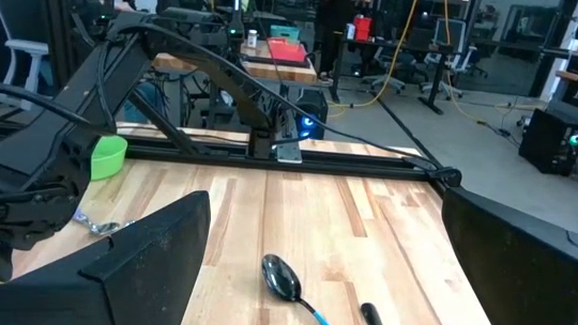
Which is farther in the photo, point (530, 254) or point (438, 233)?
point (438, 233)

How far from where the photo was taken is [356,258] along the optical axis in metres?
0.502

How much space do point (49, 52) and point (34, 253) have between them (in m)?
0.360

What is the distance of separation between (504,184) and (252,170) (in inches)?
106.22

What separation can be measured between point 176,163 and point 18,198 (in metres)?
0.452

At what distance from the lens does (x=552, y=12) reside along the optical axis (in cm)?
440.1

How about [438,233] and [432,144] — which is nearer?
[438,233]

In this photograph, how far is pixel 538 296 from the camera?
75 millimetres

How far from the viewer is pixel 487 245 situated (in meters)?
0.091

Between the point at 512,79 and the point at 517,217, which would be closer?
the point at 517,217

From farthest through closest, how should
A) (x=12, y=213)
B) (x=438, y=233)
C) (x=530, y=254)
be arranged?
1. (x=438, y=233)
2. (x=12, y=213)
3. (x=530, y=254)

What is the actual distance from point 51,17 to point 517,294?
729 millimetres

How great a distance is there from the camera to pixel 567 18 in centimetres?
439.8

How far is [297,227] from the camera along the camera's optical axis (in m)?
0.556

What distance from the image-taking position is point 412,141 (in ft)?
10.605

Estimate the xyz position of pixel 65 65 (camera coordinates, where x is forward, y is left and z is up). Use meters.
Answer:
(0.617, 0.392, 0.171)

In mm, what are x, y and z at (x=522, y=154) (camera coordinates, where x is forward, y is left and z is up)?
(3233, -2242, 77)

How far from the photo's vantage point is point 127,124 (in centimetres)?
83.0

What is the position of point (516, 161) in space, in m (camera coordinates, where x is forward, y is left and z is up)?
(3.152, -2.122, 0.005)

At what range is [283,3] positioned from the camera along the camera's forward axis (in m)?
4.208

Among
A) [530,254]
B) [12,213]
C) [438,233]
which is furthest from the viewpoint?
[438,233]

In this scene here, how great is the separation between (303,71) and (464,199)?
60.40 inches

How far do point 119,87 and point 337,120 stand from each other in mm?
3330
